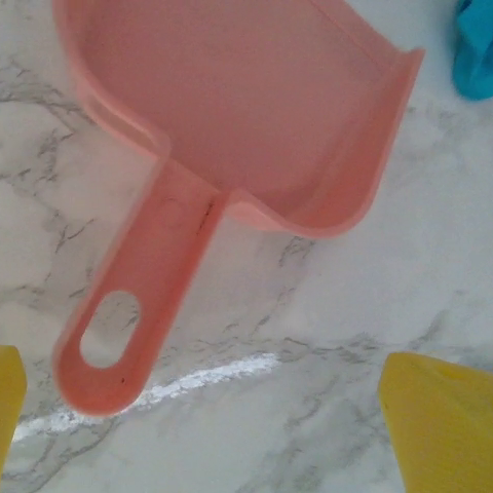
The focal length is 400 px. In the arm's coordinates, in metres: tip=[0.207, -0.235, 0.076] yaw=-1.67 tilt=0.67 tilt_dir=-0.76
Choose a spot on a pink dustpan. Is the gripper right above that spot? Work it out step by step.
Pink dustpan: at (252, 103)
Going straight down, the gripper lands at: (162, 342)
Offset right in the image ≈ 0.052 m
Offset up in the image ≈ 0.091 m
Image right, in the arm's axes = (cos(yaw), sin(yaw)) = (cos(-1.67), sin(-1.67)) = (-0.099, -0.995)
Image up, in the arm's axes = (-sin(yaw), cos(yaw)) = (0.995, -0.099)
Move = offset right × image right + offset up × image up = 0.052 × (-0.099, -0.995) + 0.091 × (0.995, -0.099) = (0.085, -0.061) m
Goal = tip + move = (0.207, -0.235) + (0.085, -0.061) = (0.292, -0.296) m
Distance to move = √(0.085² + (-0.061)²) = 0.105 m
Lined up (within 0.02 m)? 0.105 ≥ 0.02, so no
